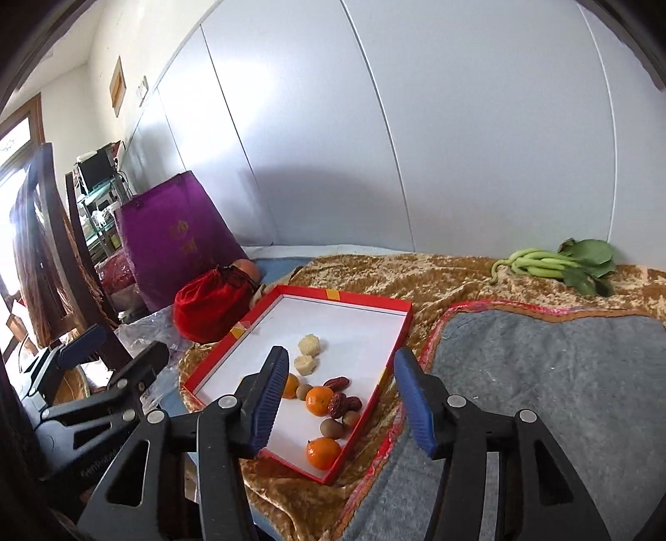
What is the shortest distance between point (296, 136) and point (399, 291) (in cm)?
37.9

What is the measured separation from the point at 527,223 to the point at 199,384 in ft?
1.940

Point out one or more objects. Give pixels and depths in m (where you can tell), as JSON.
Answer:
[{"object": "grey mat", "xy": [553, 374]}, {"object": "red-rimmed white tray", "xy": [333, 294], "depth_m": 0.425}]

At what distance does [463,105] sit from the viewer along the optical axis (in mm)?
279

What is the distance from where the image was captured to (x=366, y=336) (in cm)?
35.5

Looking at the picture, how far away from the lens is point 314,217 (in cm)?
58.8

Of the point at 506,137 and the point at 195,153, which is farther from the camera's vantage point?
the point at 195,153

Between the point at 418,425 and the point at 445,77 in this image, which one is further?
the point at 445,77

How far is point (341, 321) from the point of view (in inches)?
15.50

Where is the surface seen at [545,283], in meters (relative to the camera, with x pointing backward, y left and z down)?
(-0.310, -0.328, -0.003)

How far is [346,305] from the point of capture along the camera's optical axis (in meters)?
0.418

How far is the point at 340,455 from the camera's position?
0.680ft

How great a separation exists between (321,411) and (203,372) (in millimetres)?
216

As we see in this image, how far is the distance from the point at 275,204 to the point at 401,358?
24.09 inches

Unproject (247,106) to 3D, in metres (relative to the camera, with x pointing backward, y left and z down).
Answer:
(-0.471, 0.219, -0.423)

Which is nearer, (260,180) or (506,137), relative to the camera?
(506,137)

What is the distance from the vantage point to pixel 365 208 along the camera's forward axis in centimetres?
50.1

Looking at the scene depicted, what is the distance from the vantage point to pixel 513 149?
27.7cm
